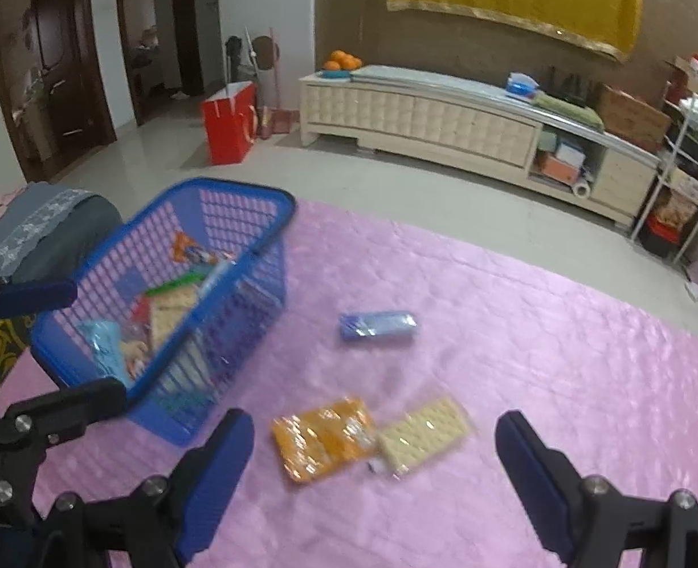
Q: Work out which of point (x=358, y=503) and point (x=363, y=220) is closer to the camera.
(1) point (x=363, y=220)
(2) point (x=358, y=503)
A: 2
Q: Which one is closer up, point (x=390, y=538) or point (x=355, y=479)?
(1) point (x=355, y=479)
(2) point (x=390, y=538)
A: 2
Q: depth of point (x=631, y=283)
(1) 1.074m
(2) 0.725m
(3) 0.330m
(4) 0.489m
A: 1
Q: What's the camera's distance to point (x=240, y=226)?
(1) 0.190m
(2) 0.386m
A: 2
